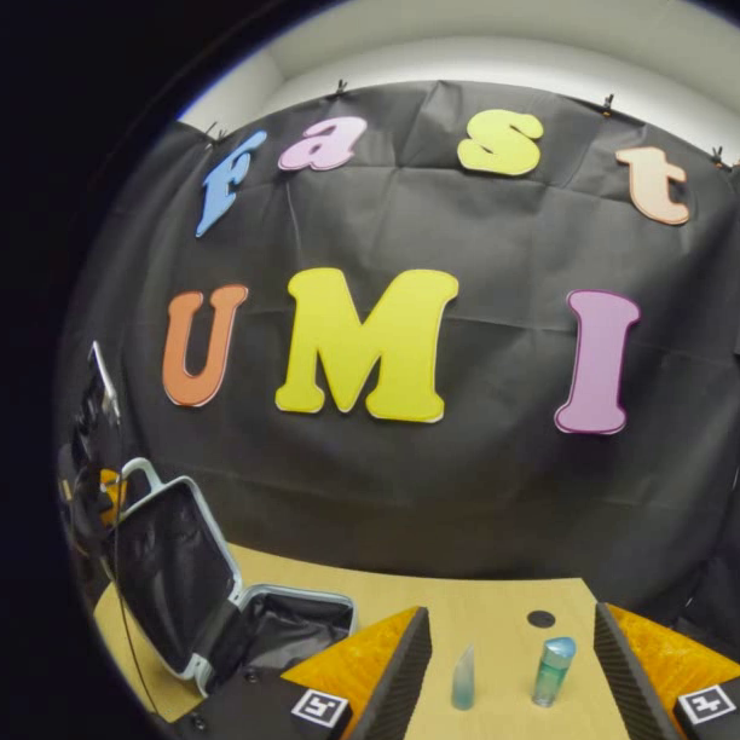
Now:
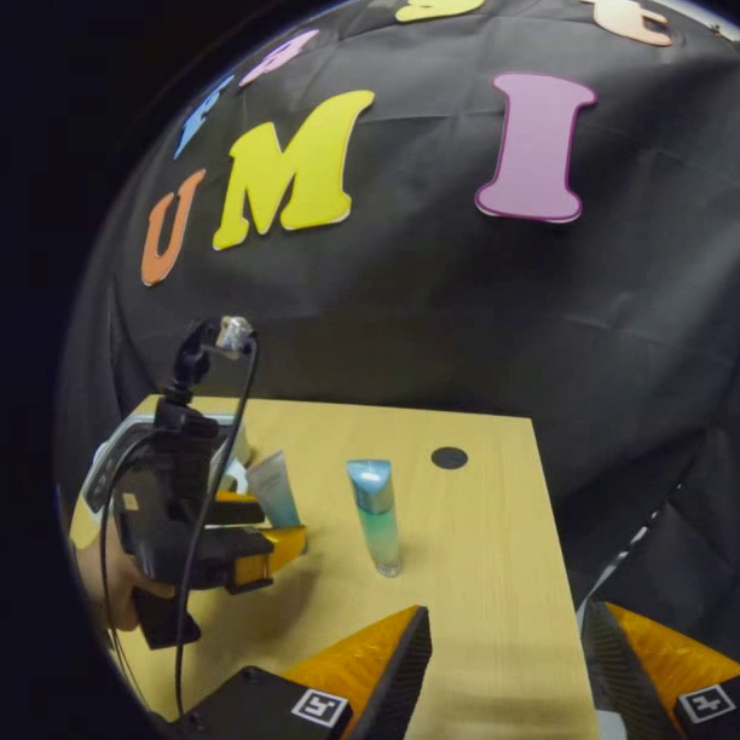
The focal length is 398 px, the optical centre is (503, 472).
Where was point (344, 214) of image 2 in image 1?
[436, 416]
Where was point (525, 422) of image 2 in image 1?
[579, 582]
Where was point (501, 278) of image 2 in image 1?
[563, 474]
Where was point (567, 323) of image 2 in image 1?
[609, 505]
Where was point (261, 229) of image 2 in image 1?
[342, 406]
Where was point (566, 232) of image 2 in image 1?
[612, 437]
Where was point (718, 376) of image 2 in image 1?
[715, 524]
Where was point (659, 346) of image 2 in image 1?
[673, 511]
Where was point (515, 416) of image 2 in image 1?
[569, 577]
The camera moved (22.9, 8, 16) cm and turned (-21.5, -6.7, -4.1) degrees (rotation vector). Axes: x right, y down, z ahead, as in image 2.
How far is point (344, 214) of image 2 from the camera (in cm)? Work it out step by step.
Match in image 1: (436, 416)
Lens distortion: too large to triangulate
Depth by eye ≈ 48.5 cm
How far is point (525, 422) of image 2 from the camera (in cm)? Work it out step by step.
Match in image 1: (579, 582)
Lens distortion: too large to triangulate
Depth by eye ≈ 75.4 cm
